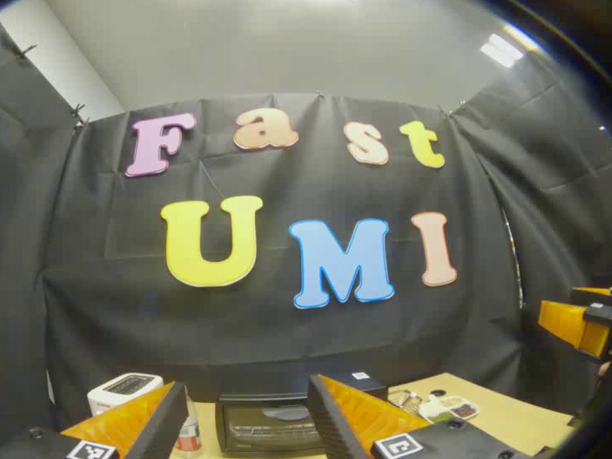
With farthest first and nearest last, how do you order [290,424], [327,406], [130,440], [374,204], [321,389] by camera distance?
[374,204] > [290,424] > [321,389] > [327,406] > [130,440]

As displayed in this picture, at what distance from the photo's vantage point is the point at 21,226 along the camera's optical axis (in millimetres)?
529

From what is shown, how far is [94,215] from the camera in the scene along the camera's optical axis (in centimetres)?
78.8

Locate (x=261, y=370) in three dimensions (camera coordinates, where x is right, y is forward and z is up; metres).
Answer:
(-0.122, 0.748, -0.514)

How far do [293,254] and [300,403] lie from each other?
1.802 feet

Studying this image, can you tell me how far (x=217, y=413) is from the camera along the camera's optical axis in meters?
0.401

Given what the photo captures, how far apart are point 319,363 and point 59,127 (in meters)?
1.616

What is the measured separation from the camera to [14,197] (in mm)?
507

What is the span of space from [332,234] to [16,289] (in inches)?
44.42

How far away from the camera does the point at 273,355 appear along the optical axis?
2.536 feet

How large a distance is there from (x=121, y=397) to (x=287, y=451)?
0.411 m

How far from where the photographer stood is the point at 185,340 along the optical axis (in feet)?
2.379

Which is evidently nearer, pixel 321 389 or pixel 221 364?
pixel 321 389

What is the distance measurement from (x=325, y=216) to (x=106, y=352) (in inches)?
38.14

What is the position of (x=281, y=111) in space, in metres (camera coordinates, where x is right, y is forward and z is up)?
(-0.076, 1.106, 0.607)

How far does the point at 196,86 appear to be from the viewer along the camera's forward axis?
2.208 m

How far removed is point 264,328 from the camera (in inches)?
31.30

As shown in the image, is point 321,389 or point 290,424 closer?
point 321,389

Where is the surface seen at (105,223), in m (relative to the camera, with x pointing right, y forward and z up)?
(-0.727, 0.790, 0.049)

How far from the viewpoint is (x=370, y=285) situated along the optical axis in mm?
912

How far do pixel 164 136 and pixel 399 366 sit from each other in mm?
1403

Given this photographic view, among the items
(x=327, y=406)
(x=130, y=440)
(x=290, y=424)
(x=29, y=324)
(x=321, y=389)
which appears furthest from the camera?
(x=29, y=324)

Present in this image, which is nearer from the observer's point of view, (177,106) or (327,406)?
(327,406)
